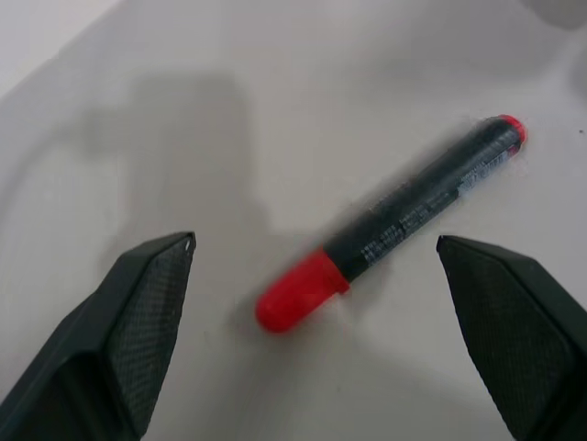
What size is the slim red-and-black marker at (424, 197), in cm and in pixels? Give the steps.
Actual size ≈ 13.5 cm
Edges: (260, 324), (521, 124)
Size in the image = √((521 - 260)² + (324 - 124)²) = 329 px
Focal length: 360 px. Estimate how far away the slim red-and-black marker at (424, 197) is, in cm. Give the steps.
Distance = focal length × actual size / size in the image = 360 × 13.5 / 329 = 14.8 cm
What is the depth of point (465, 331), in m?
0.088
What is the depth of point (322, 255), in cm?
14.9
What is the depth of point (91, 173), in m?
0.185
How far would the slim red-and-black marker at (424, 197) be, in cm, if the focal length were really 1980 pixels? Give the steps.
Distance = focal length × actual size / size in the image = 1980 × 13.5 / 329 = 81.2 cm
